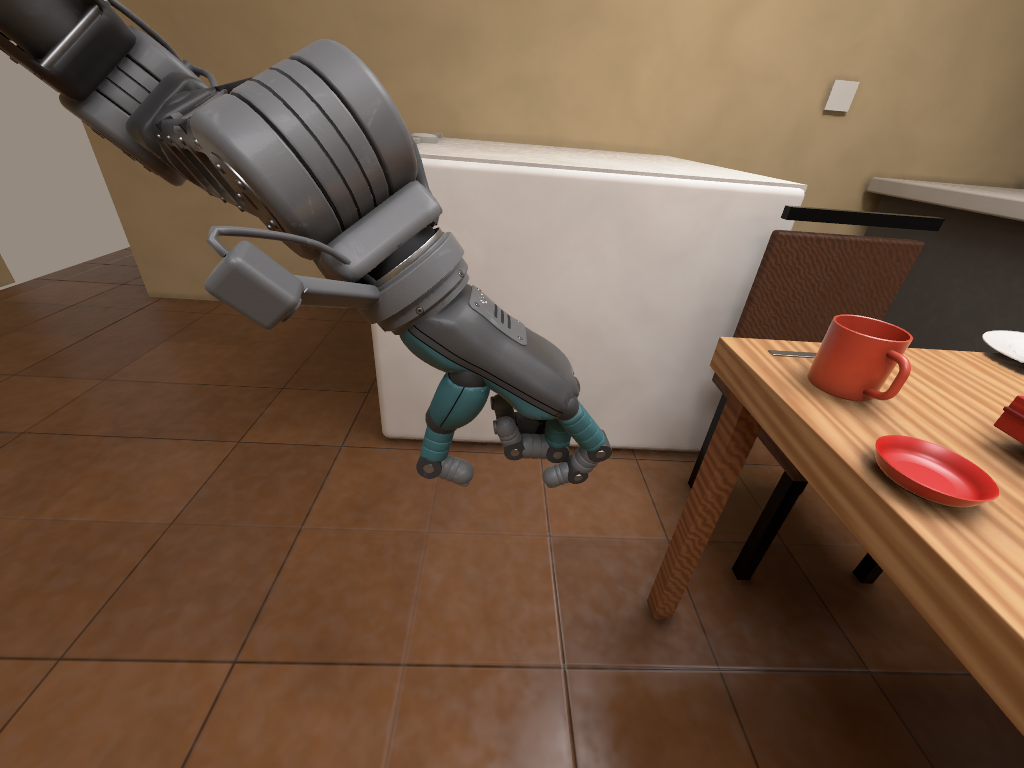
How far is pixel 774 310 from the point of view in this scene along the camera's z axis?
1200mm

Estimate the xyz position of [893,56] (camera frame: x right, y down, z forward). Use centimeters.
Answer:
(178.5, -153.2, 200.5)

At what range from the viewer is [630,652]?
3.292 ft

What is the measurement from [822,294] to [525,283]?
2.694ft

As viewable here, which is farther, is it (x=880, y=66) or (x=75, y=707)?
(x=880, y=66)

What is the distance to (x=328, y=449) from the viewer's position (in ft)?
4.995

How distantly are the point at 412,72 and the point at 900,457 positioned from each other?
2344 millimetres

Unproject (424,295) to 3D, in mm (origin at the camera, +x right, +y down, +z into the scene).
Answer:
(-43, -44, 212)

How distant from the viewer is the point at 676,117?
6.943 ft

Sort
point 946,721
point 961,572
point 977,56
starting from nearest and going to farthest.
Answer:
point 961,572 < point 946,721 < point 977,56

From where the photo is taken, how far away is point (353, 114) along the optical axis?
0.181 meters

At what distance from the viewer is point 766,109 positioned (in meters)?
2.106

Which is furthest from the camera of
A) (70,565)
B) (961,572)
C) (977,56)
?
(977,56)

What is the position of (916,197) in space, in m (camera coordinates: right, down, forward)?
(1.888, -0.870, 1.999)

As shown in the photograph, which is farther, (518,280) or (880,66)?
(880,66)

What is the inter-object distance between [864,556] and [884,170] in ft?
6.923

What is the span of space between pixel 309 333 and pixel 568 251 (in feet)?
5.356

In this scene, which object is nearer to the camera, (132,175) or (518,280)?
(518,280)

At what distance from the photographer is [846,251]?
1117 millimetres

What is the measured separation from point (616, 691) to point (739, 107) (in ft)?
8.198

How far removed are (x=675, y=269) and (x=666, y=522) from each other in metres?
0.779

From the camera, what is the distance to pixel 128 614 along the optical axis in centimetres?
99.5

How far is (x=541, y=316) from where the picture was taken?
4.381 ft
